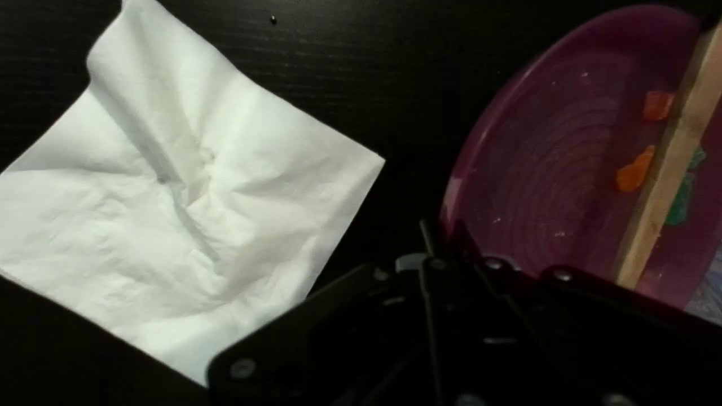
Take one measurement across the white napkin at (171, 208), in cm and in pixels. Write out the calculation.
Actual span ≈ 15.3 cm
Edges: (93, 321), (257, 85)
Span in the image = √((257 - 93)² + (321 - 85)²) = 287 px
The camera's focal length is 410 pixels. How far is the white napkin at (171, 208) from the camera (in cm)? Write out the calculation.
Depth = focal length × actual span / span in the image = 410 × 15.3 / 287 = 21.9 cm
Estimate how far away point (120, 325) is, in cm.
22.4
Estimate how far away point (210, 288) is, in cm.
23.4
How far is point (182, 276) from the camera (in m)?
0.23
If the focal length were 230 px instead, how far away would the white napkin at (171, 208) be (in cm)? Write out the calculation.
Depth = focal length × actual span / span in the image = 230 × 15.3 / 287 = 12.3 cm
